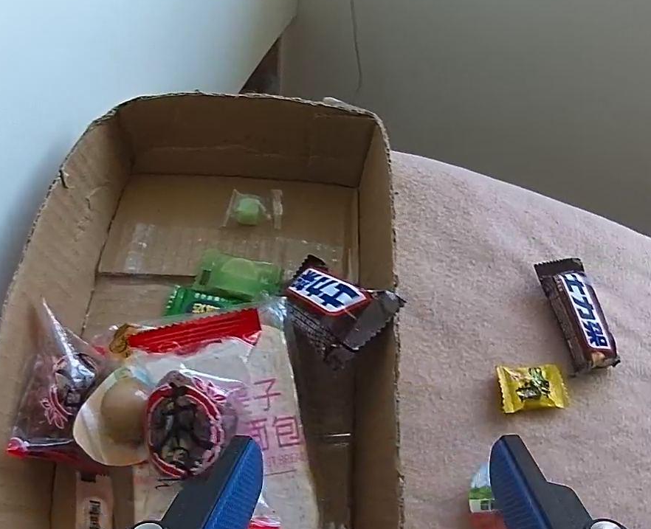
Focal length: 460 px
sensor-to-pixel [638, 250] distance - 29.2 cm
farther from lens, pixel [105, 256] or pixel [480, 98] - Pixel [480, 98]
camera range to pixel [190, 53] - 37.3 cm
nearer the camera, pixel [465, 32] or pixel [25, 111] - Pixel [25, 111]
